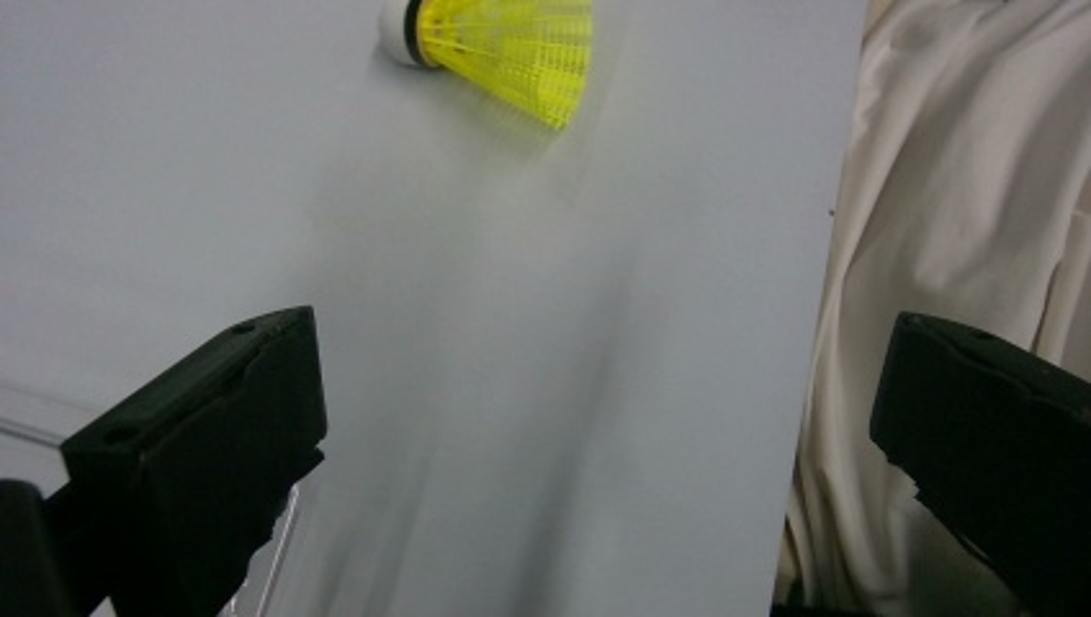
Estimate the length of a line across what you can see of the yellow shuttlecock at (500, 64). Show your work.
Real size ≈ 7.6 cm
Endpoints: (402, 64), (587, 64)
Size in pixels = 587 − 402 = 185 px
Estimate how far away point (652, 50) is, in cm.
23.8
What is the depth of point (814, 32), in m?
0.242
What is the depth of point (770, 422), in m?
0.204
